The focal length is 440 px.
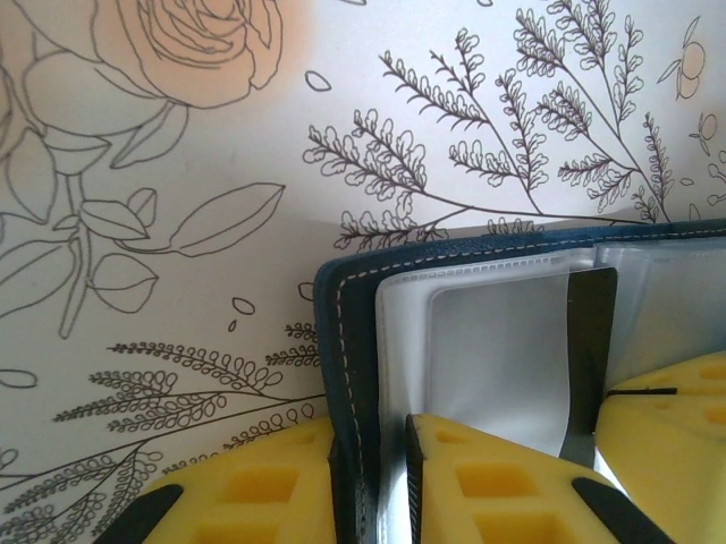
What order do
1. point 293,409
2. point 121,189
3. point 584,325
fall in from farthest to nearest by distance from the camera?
point 584,325
point 293,409
point 121,189

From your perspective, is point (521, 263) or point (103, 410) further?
point (521, 263)

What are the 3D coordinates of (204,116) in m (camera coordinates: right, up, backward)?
(-0.025, 0.024, -0.068)

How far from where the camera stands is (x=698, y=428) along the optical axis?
0.089m

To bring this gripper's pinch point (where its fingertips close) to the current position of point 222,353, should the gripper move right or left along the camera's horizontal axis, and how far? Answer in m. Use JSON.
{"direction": "left", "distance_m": 0.027}

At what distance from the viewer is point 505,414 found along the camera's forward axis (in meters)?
0.106

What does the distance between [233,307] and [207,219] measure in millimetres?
16

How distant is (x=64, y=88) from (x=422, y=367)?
0.077 meters

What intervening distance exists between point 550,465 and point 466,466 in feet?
0.041

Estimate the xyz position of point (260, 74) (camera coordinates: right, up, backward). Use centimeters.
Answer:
(-1.7, 3.2, -7.0)

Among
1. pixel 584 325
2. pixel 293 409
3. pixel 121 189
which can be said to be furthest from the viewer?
pixel 584 325

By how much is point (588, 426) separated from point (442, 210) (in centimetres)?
7.5

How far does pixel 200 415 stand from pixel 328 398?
0.023 metres

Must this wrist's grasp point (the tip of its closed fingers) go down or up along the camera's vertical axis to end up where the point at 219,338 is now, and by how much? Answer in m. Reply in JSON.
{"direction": "up", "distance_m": 0.023}

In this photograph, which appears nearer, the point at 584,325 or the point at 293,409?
the point at 293,409

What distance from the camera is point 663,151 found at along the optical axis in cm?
11.7

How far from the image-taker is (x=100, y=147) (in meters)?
0.063

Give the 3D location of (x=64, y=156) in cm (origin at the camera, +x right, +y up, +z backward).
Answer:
(-4.3, 1.6, -6.2)

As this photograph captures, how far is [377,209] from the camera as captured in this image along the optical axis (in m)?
0.085

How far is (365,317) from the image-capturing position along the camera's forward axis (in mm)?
81

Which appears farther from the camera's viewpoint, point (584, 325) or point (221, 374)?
point (584, 325)

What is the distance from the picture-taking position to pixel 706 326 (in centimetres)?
12.7

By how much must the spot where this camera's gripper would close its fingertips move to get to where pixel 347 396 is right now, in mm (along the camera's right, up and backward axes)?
(-5, 12, 13)

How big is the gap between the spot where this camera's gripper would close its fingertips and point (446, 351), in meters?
0.023

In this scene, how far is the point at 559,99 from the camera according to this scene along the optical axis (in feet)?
0.320

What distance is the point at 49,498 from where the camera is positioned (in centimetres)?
7.2

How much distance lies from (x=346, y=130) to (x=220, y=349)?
0.147 ft
